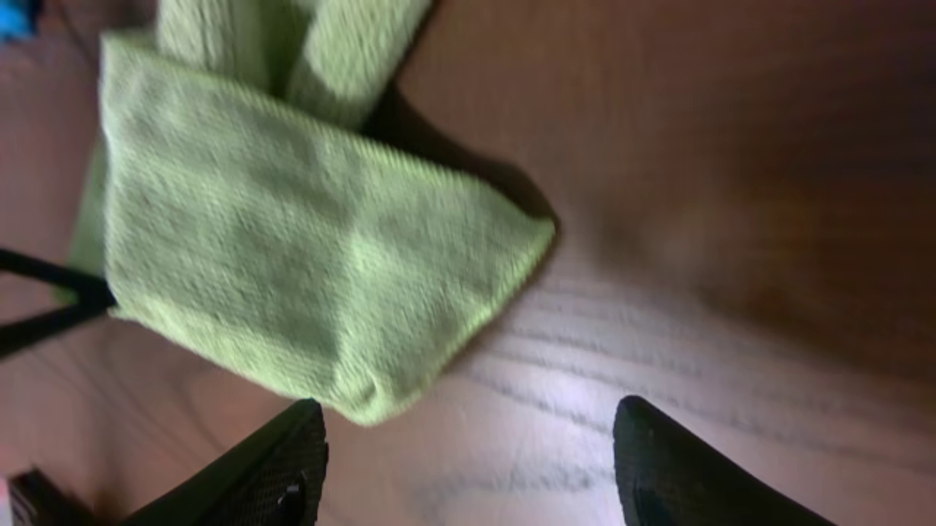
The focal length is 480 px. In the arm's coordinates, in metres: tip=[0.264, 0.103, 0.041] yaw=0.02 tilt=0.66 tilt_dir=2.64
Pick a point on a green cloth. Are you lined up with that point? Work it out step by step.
Green cloth: at (316, 256)
Going straight down, the gripper lands at: (567, 361)
Gap right in the image: about -0.069 m
Gap up in the image: about 0.029 m
Image right, in the arm's axes = (cos(yaw), sin(yaw)) = (cos(0.02), sin(0.02)) = (1.000, 0.020)
Image up, in the arm's axes = (-sin(yaw), cos(yaw)) = (-0.020, 1.000)
Move = gap right * image right + gap up * image up = -0.069 * (1.000, 0.020) + 0.029 * (-0.020, 1.000) = (-0.070, 0.028) m
Target = tip + move = (0.264, 0.103) + (-0.070, 0.028) = (0.194, 0.131) m
Length of the move = sqrt((-0.070)^2 + 0.028^2) = 0.075 m
Lined up (within 0.02 m)? 0.075 >= 0.02, so no
